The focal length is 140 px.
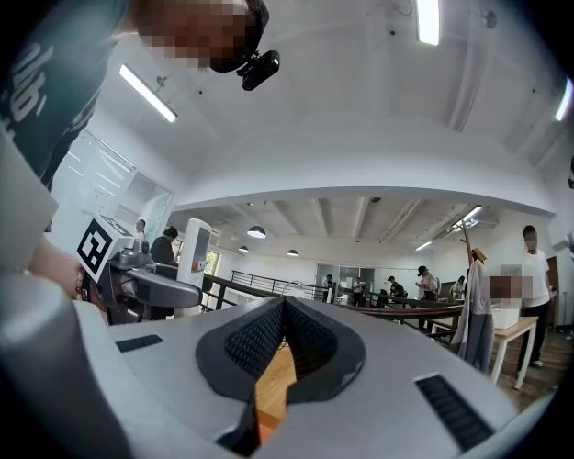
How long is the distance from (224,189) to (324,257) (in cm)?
497.7

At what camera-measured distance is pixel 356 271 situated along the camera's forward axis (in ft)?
17.95

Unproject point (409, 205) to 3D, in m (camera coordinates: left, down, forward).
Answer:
(-3.277, -0.648, 2.996)

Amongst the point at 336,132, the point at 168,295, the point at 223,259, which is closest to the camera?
the point at 168,295

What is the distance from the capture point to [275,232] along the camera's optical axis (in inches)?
243.40

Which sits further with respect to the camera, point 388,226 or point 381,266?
point 381,266

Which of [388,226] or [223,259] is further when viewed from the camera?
[223,259]

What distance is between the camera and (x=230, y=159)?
7.608 feet

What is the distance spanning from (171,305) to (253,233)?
133.80 inches

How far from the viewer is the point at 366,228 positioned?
4693 mm

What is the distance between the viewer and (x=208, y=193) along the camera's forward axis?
7.194 ft

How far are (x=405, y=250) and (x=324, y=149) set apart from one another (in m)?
6.00

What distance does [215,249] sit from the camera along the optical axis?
5.96m

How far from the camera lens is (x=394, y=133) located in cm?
136.5

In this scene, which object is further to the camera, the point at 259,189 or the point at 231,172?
the point at 231,172

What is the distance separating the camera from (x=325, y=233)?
5.70 meters

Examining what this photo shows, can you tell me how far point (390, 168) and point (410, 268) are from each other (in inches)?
226.96

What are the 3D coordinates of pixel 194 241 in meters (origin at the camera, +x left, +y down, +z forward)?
(0.117, 0.016, 0.156)

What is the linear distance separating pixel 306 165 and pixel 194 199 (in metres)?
2.13

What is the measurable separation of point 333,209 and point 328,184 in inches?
114.60

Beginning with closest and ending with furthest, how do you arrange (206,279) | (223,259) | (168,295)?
(168,295) < (206,279) < (223,259)

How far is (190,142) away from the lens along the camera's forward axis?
249.3cm

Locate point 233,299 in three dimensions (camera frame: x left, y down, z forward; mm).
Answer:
(2376, 3151, 5606)
